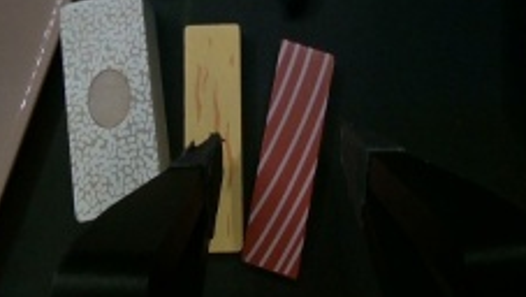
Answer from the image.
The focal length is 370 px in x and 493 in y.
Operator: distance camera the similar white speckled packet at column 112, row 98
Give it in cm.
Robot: approx. 16.4 centimeters
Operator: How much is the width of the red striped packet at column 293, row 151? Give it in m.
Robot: approx. 0.026 meters
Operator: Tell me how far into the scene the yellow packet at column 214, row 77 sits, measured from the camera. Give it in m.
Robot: approx. 0.171 meters
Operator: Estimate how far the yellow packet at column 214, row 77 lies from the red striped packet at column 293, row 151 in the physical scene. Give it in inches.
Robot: approx. 1.8 inches
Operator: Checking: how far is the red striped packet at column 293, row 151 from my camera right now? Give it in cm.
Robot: approx. 17.0 centimeters
